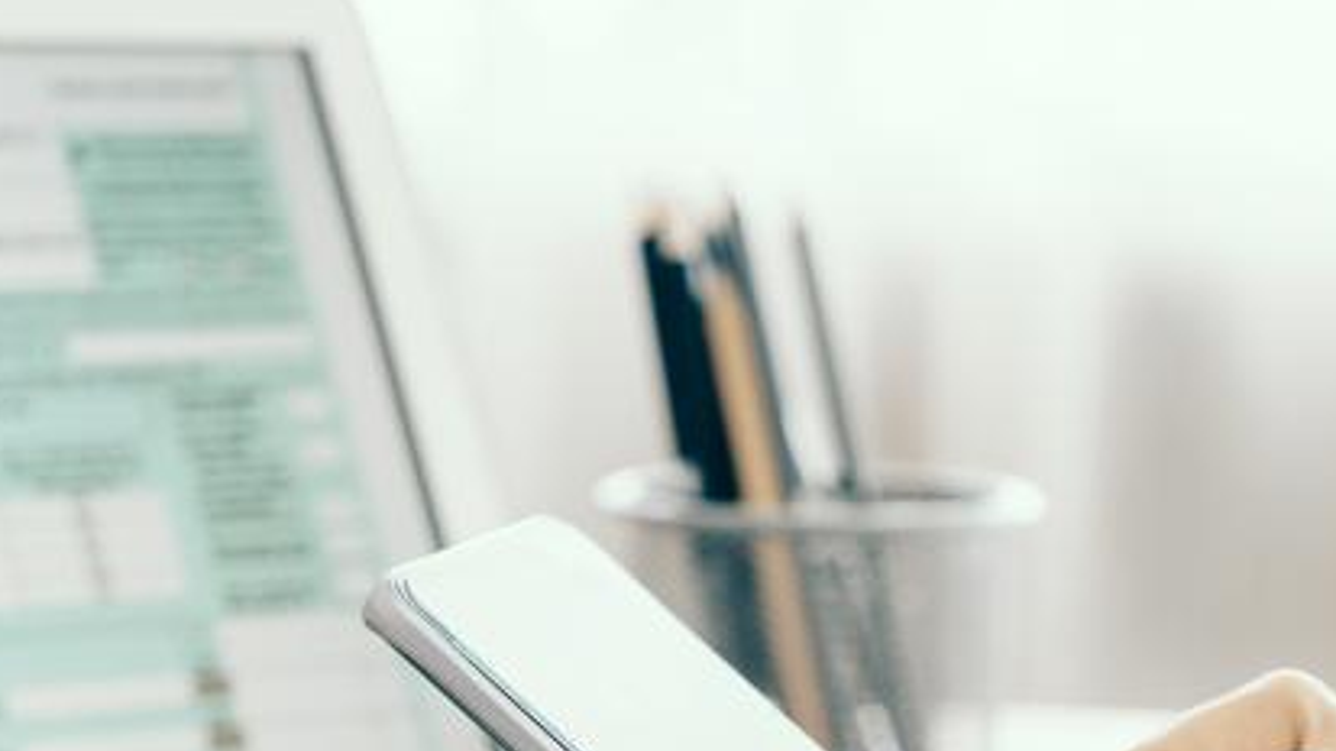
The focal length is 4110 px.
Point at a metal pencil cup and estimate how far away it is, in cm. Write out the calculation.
Pixel: (855, 619)
Opposite edges: (651, 464), (991, 726)
Span in pixels = √((991 - 651)² + (726 - 464)²) = 429 px
Real span ≈ 9.8 cm
Distance = focal length × real span / span in pixels = 4110 × 9.8 / 429 = 93.9 cm
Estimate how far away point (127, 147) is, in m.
0.89
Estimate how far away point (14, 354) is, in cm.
85.8
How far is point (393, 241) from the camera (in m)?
0.91
